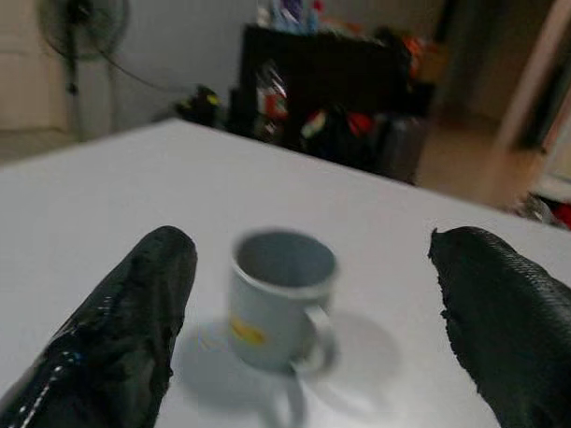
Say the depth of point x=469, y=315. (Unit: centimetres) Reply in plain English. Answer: Point x=469, y=315 sits 8 centimetres from the camera.
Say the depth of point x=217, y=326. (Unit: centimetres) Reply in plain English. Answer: Point x=217, y=326 sits 30 centimetres from the camera.
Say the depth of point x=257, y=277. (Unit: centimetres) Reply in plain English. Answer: Point x=257, y=277 sits 30 centimetres from the camera.
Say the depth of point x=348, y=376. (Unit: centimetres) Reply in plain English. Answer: Point x=348, y=376 sits 28 centimetres from the camera.
